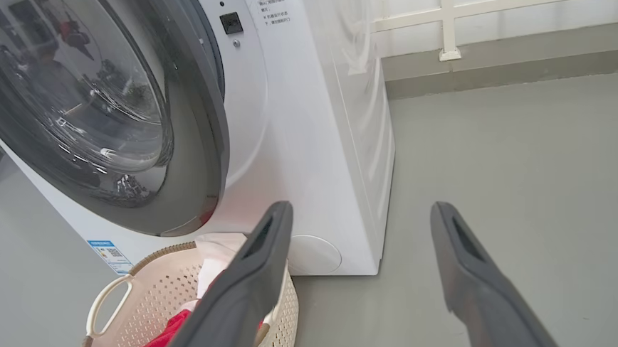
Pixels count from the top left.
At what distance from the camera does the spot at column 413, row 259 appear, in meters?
0.619m
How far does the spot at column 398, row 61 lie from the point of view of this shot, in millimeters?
1197mm
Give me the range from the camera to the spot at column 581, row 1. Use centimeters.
102.1cm
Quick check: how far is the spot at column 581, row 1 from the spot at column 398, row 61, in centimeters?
63.5cm
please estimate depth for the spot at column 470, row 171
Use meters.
0.757m
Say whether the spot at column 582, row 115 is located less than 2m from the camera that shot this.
Yep
